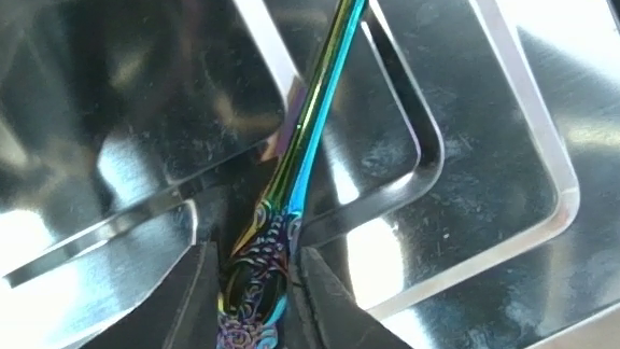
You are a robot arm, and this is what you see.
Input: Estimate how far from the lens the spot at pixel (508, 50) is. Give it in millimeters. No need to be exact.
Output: About 150 millimetres.
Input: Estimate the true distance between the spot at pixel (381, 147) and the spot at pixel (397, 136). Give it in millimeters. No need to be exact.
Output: About 4 millimetres.
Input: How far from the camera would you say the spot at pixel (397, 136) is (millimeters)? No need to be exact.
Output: About 151 millimetres.
